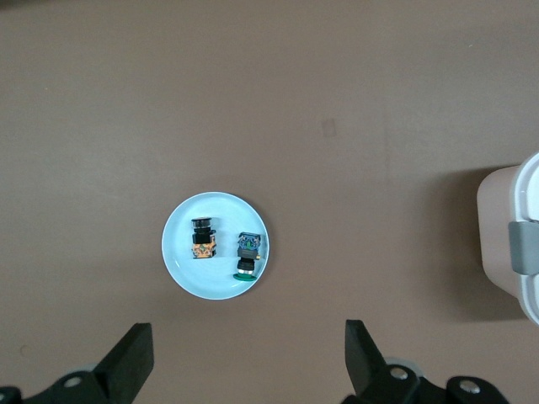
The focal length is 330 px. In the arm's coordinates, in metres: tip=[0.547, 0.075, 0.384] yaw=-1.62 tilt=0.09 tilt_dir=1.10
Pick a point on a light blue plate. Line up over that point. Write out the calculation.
Light blue plate: at (206, 278)
Spot straight below the gripper: (285, 229)
Error right in the picture ~ -0.139 m
Error up in the picture ~ -0.083 m
Picture right, in the arm's axes = (cos(yaw), sin(yaw)) = (cos(-1.62), sin(-1.62)) = (-0.049, -0.999)
Picture up, in the arm's axes = (-sin(yaw), cos(yaw)) = (0.999, -0.049)
Move = error right * picture right + error up * picture up = -0.139 * (-0.049, -0.999) + (-0.083) * (0.999, -0.049) = (-0.076, 0.143) m
New position = tip + move = (0.547, 0.075) + (-0.076, 0.143) = (0.471, 0.218) m
Length of the move = sqrt((-0.076)**2 + 0.143**2) = 0.162 m
Lined up before the move (within 0.02 m)? 0.162 >= 0.02, so no
